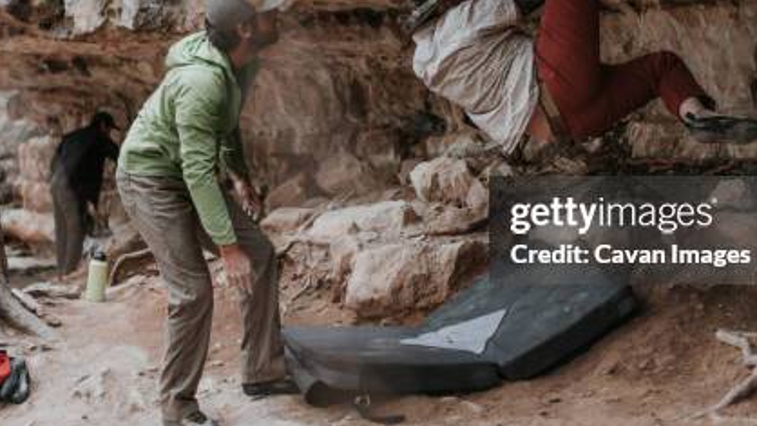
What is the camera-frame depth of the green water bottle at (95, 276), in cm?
755.5
